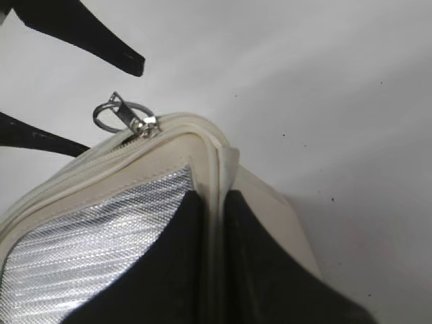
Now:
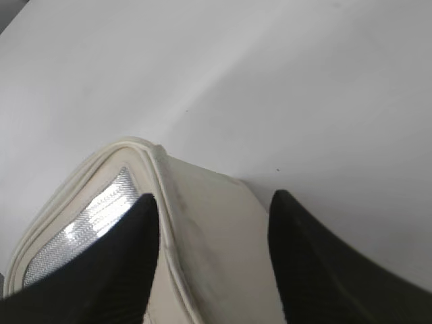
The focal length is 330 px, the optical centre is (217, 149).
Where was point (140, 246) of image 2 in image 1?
on the gripper
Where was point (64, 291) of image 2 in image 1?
on the gripper
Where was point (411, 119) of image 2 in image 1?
out of view
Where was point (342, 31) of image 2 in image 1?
out of view
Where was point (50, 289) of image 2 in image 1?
on the gripper
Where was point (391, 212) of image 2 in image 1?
out of view
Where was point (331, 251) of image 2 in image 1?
on the gripper
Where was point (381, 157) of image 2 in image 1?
out of view
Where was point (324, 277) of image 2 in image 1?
on the gripper
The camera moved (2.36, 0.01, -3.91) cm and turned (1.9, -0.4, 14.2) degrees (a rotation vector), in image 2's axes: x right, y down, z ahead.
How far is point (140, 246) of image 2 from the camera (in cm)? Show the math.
Match in image 1: it moves with the camera, so can't triangulate
Depth ≈ 9.6 cm
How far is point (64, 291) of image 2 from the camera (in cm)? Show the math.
Match in image 1: it moves with the camera, so can't triangulate
Depth ≈ 6.5 cm
